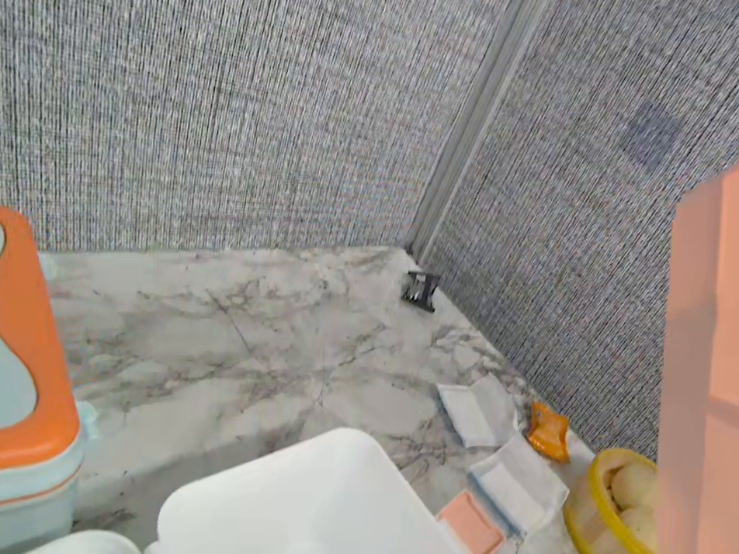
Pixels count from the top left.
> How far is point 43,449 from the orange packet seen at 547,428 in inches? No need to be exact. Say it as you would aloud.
twenty-three inches
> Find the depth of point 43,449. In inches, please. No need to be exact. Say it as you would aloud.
ten inches
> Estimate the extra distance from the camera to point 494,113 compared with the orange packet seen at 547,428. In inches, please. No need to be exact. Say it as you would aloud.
nine inches
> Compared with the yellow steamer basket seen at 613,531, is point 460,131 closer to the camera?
no
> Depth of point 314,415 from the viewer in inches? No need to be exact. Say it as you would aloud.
twenty-one inches
